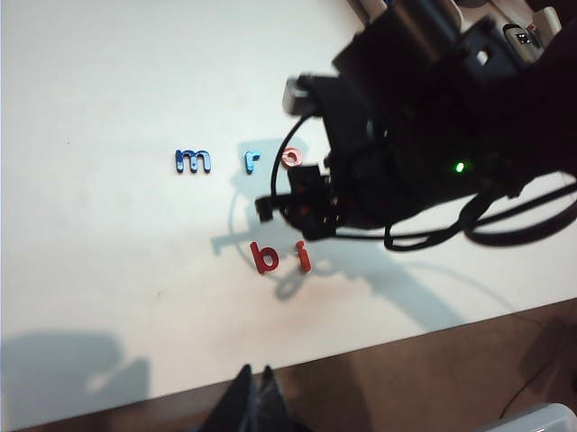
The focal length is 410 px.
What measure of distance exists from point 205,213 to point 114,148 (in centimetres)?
10.7

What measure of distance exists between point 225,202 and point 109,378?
0.186 metres

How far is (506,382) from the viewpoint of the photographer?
51.14 inches

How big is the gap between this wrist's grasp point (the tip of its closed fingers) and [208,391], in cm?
32.5

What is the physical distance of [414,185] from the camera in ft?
0.786

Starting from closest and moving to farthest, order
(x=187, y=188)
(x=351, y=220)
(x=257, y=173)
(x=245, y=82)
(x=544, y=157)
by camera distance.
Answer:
(x=544, y=157) → (x=351, y=220) → (x=187, y=188) → (x=257, y=173) → (x=245, y=82)

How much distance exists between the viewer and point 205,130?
43.7 cm

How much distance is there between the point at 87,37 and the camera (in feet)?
1.417

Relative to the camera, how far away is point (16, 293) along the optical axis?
330 mm

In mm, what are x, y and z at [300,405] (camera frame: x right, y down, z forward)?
(12, 495, 1079)

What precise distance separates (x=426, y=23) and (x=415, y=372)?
1.197 meters

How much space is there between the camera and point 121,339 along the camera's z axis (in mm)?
343

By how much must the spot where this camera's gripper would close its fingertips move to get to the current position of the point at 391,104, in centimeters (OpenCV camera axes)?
(5.8, -9.5, 11.4)

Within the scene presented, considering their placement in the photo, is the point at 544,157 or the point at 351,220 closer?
the point at 544,157

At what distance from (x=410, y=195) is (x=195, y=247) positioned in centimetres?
22.1

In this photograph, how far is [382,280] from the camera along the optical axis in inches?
17.43

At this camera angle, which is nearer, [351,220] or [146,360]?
[351,220]

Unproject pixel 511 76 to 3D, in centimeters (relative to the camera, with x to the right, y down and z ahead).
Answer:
(10.2, -6.6, 19.4)

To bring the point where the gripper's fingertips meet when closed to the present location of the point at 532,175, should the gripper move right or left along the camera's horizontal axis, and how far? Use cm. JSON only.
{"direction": "right", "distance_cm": 11.3}

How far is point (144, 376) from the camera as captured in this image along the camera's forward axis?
1.113ft

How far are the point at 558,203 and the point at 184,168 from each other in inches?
19.95

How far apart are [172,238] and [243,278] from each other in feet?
0.252

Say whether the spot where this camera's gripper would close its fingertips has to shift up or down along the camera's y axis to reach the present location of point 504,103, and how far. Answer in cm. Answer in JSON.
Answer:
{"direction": "up", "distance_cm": 9.0}

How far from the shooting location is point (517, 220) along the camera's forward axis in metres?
0.536

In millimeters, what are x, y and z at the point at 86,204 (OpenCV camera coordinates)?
(-190, -11, 372)

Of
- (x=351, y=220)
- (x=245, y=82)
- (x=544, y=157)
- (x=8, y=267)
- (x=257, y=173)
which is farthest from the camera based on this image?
(x=245, y=82)

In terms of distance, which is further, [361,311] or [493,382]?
[493,382]
